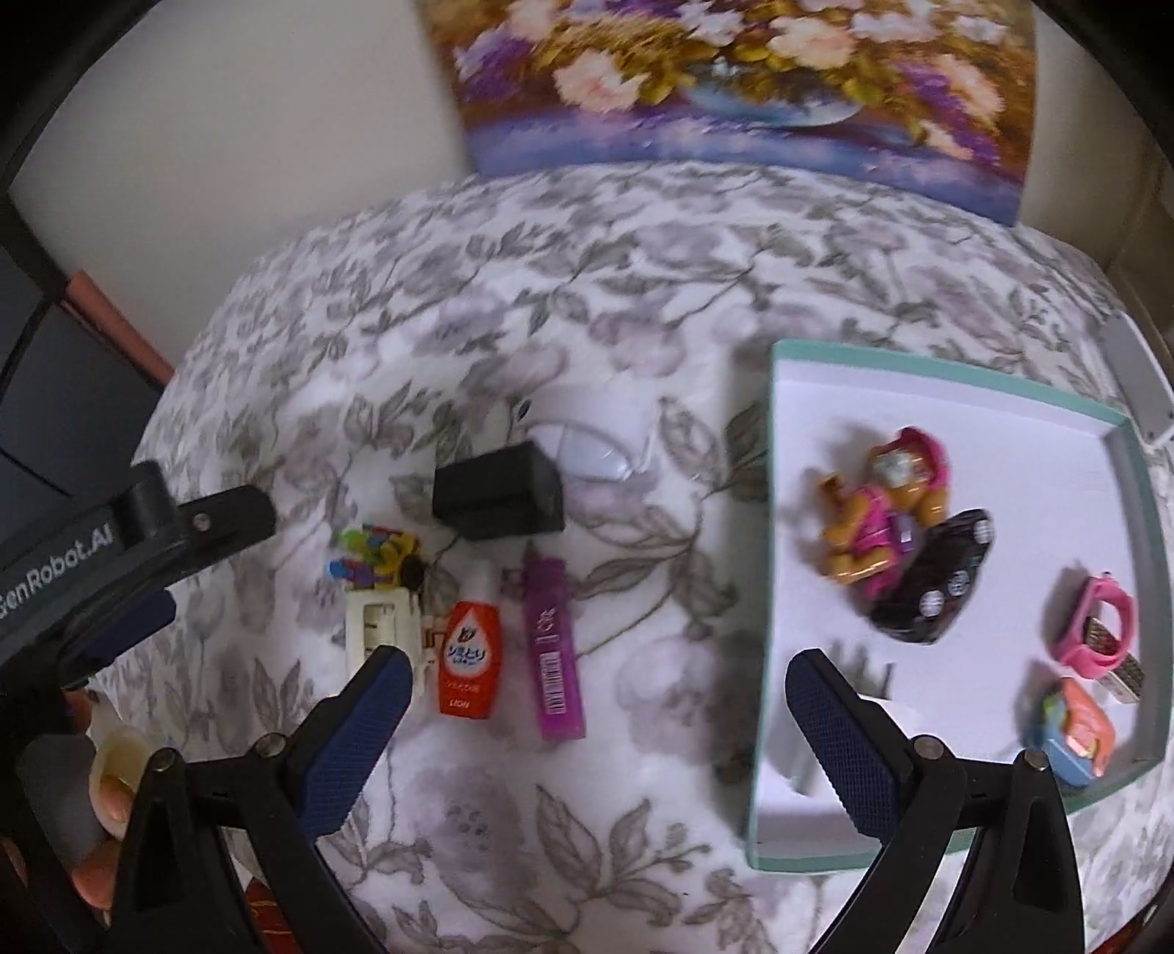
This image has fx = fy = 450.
From the multicoloured block toy located at (x=375, y=562), in which camera directions and by how much does the cream clip located at (x=382, y=624) lie? Left/right, up/down, forward/back please.
[1] 0.5cm right / 2.8cm down / 0.5cm back
[2] 0.5cm right / 2.8cm up / 0.5cm back

1

The cream clip: which way does the black car have to move to get there, right or left?
[1] left
[2] right

1

To be placed on the white mouse, does the purple lighter have to go down or up in the frame?
[1] down
[2] up

2

In the picture, would the cream clip be moved right or left to get to the white mouse?
[1] left
[2] right

2

Given that the black car won't move, must the purple lighter go left or right to reach it?
[1] right
[2] left

1

